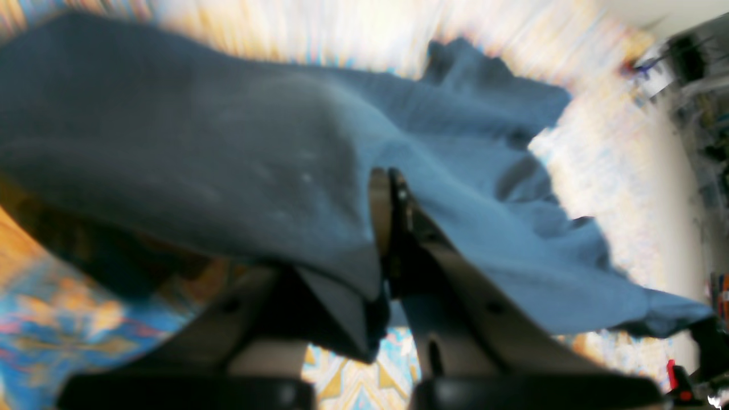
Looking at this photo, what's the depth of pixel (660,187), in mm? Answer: Roughly 768 millimeters.
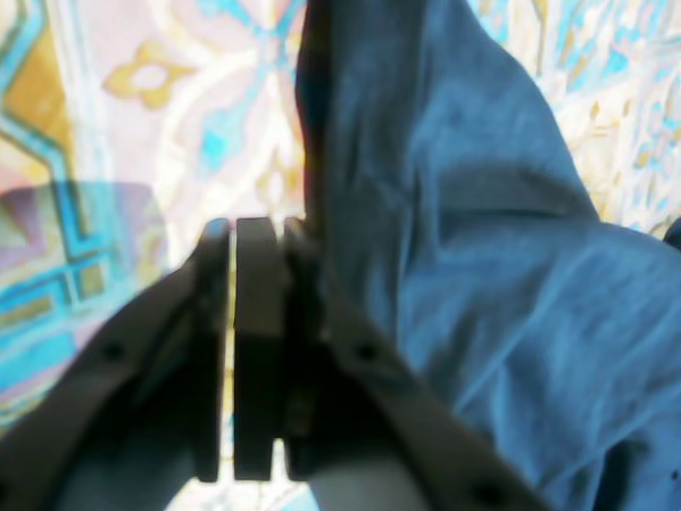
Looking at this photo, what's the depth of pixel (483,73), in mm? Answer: Roughly 178 millimeters.
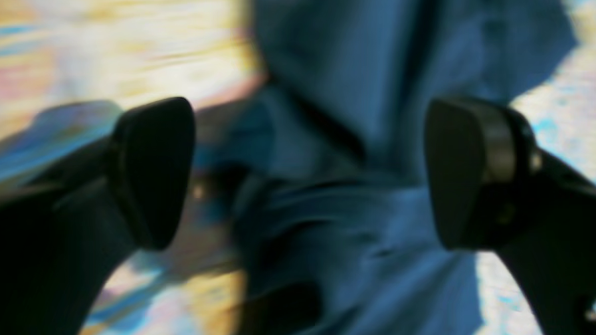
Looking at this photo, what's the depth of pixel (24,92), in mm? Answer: Roughly 148 millimeters.
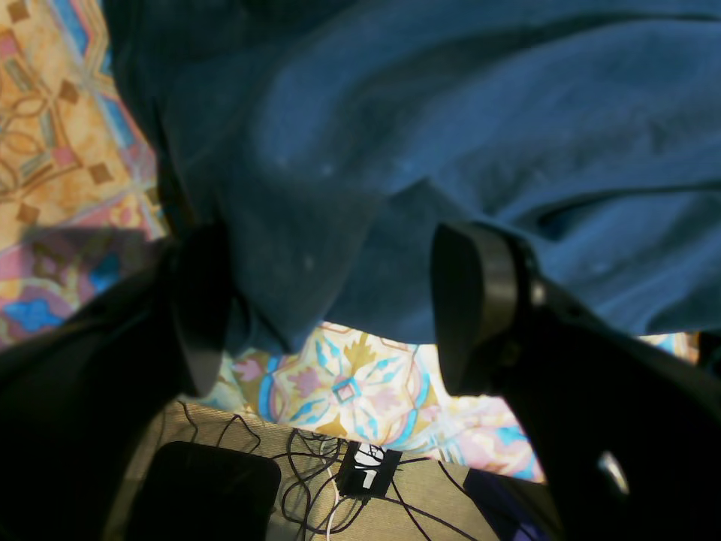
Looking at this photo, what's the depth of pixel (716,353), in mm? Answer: Roughly 223 millimeters.
